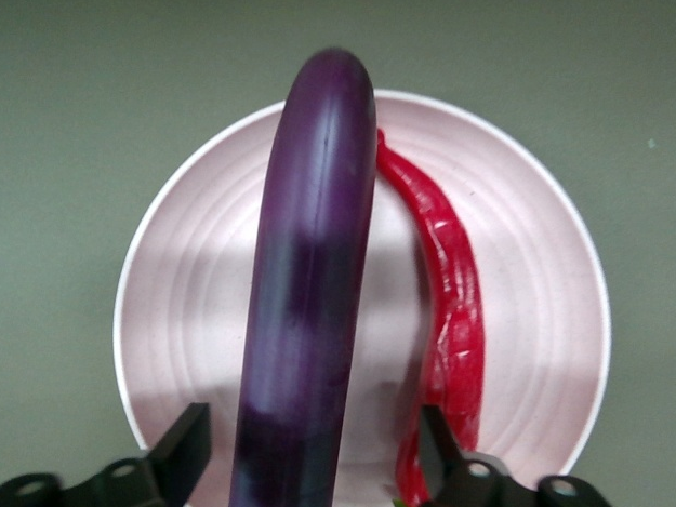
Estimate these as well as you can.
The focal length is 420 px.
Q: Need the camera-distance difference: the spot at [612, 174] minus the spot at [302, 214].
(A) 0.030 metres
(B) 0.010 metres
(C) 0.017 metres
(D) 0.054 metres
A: (D)
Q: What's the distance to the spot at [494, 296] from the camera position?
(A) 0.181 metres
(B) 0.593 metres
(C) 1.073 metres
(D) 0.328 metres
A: (A)
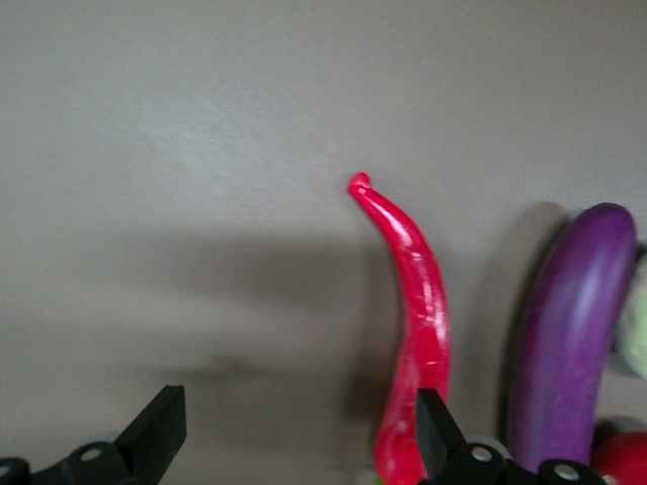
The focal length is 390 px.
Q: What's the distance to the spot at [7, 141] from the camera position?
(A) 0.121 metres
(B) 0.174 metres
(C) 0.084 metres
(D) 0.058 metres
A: (B)
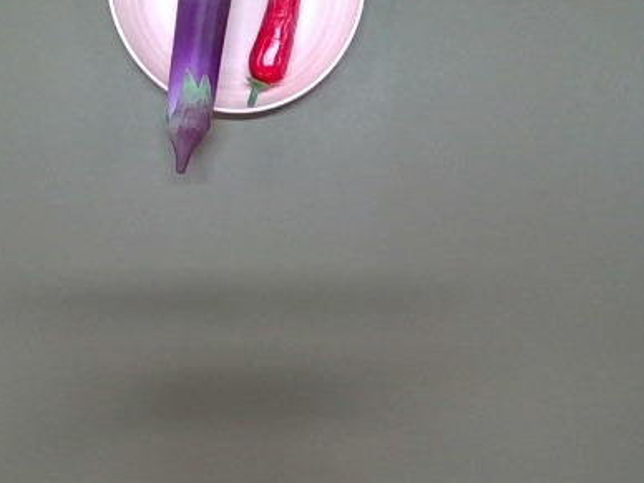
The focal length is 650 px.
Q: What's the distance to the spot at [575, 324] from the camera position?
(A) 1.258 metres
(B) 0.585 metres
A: (B)
